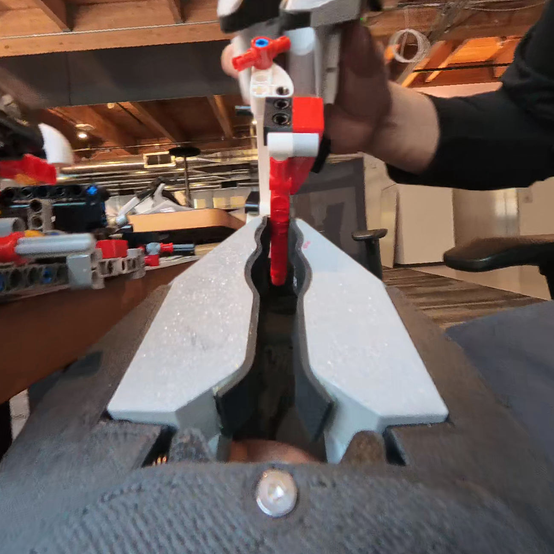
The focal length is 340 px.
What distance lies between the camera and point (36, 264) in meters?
0.113

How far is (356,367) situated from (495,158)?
1.228 ft

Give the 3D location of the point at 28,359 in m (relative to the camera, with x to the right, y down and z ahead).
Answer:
(-0.088, 0.028, 0.126)

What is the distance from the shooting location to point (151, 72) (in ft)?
12.381

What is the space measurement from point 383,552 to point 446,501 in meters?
0.012

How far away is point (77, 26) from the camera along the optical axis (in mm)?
3586

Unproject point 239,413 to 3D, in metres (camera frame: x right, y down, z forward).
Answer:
(-0.008, 0.028, 0.076)

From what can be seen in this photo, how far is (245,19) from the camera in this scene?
0.149 m

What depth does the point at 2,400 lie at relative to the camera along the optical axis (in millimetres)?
114

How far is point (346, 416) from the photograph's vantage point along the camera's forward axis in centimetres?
6.9

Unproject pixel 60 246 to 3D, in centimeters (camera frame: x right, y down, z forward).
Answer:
(-4.7, -0.7, 7.5)

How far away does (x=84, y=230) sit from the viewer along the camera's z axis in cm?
17.6

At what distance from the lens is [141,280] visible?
229mm

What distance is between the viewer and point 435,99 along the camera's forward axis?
0.318 meters
